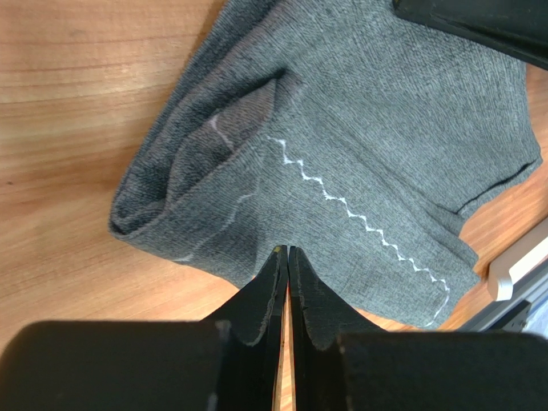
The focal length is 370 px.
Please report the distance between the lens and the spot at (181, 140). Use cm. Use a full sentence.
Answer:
Along the camera's viewing axis, the spot at (181, 140) is 13.5 centimeters out.
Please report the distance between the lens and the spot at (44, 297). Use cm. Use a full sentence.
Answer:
Along the camera's viewing axis, the spot at (44, 297) is 13.7 centimeters out.
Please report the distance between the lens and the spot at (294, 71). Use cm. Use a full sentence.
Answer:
Along the camera's viewing axis, the spot at (294, 71) is 14.8 centimeters out.
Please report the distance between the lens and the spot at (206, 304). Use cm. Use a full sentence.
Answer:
Along the camera's viewing axis, the spot at (206, 304) is 18.2 centimeters out.
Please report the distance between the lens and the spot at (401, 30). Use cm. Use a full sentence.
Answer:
Along the camera's viewing axis, the spot at (401, 30) is 15.6 centimeters out.
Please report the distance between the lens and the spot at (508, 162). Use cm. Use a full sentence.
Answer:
Along the camera's viewing axis, the spot at (508, 162) is 24.8 centimeters out.
